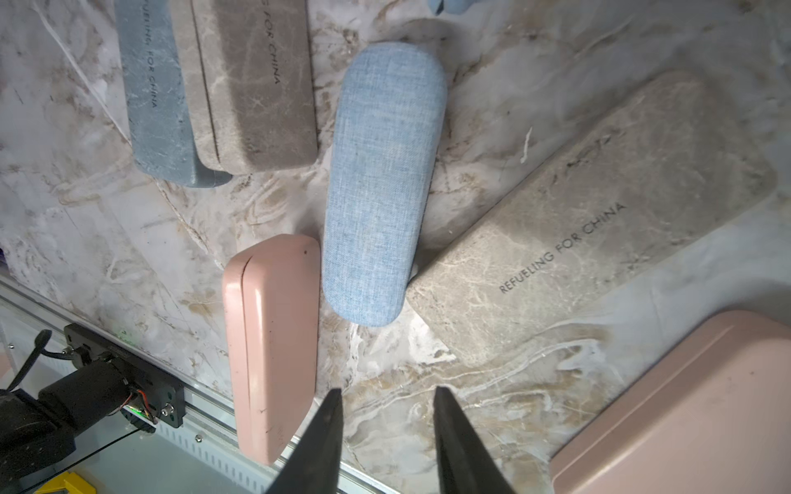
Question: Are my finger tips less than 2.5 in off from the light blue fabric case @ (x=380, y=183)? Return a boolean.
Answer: false

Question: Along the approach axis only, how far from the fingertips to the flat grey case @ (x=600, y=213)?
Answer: 2.4 in

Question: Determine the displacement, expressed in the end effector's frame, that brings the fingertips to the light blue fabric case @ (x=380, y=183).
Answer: 0.2 in left / 1.9 in up / 3.5 in forward

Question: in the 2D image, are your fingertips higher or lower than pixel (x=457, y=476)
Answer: higher

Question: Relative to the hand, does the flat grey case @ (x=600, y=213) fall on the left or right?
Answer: right

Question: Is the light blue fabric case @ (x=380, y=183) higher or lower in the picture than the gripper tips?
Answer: higher

